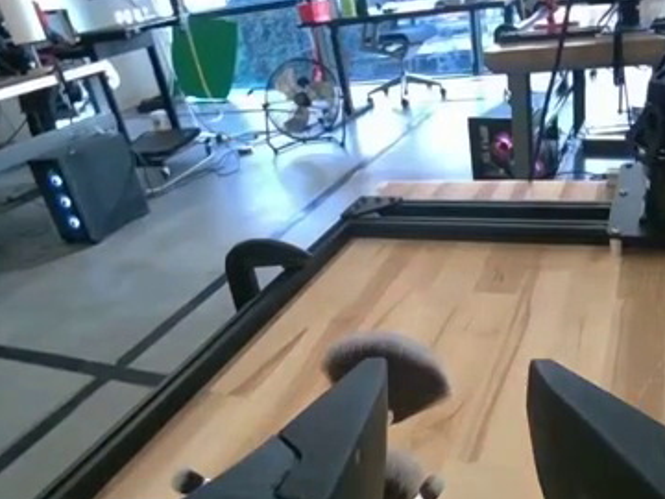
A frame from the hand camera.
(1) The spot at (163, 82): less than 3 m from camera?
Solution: No.
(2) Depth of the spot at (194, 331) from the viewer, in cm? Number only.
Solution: 236.2
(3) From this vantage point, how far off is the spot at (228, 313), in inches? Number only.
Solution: 95.9
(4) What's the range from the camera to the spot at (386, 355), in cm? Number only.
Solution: 28.8
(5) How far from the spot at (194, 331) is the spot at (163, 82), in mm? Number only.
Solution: 2966
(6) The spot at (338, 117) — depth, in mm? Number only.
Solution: 4667
